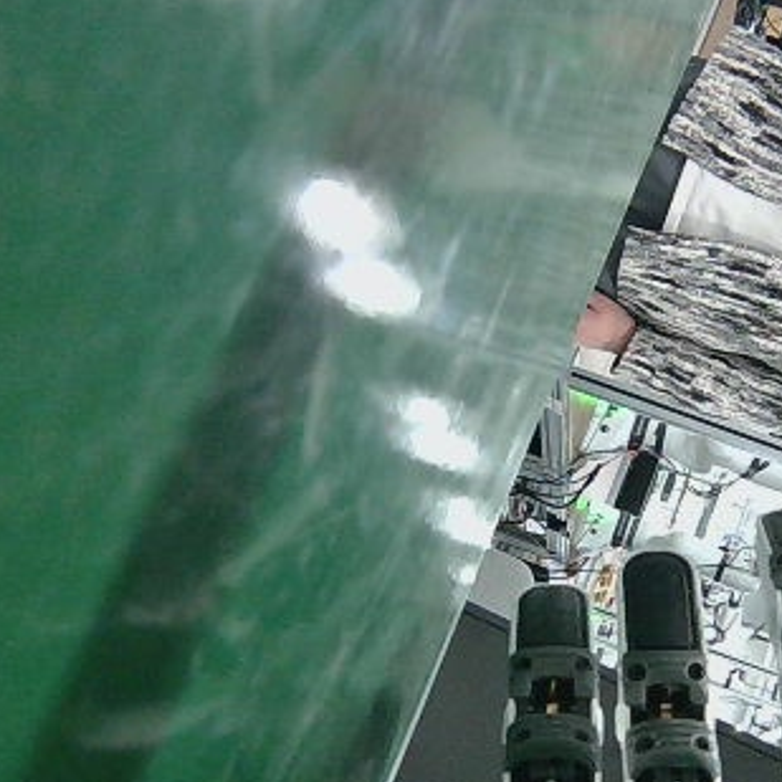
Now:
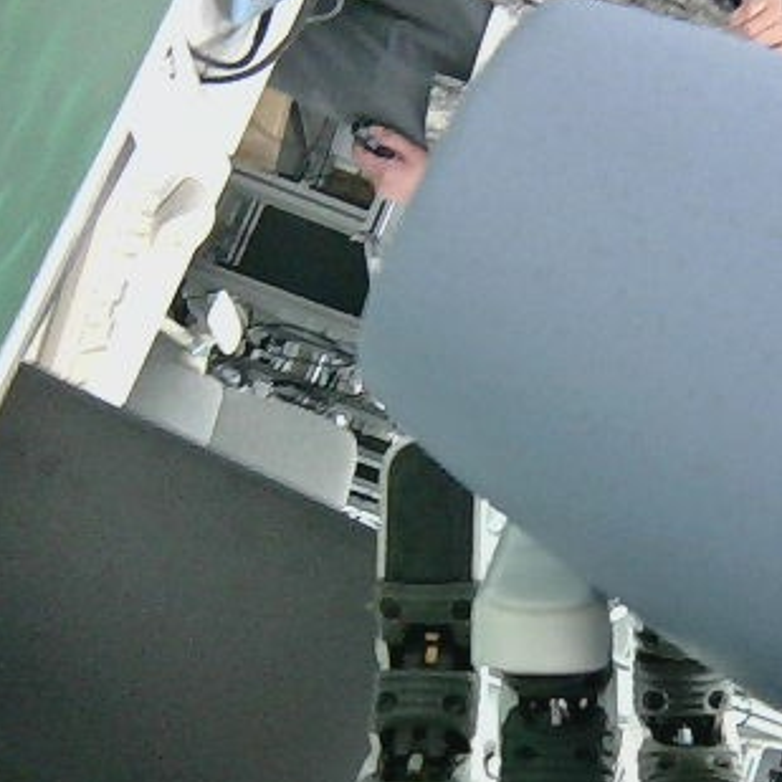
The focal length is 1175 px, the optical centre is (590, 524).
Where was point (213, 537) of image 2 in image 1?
hidden
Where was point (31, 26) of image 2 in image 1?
[549, 280]
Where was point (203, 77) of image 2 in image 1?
hidden
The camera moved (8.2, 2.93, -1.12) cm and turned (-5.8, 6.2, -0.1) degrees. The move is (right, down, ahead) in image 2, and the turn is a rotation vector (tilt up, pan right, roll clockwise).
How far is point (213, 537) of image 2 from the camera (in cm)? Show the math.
Same point in image 1: hidden, so can't triangulate
Estimated depth ≈ 53.0 cm
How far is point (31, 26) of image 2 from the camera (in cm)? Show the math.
Same point in image 1: (549, 280)
Lens distortion: small
With the camera's turn undone = (549, 280) rotated by (5.8, -6.2, 0.1) degrees = (418, 149)
Disparity in x = 418 - 31 = 387 px
Pixels from centre = 418 - 590 = -172 px
Depth = (focal length · move right - pixels from centre · move ahead) / disparity = (1175 · 8.2 - (-172) · (-1.12)) / 387 = (9635 - 192.64) / 387 = 9442.36 / 387 = 24.4 cm
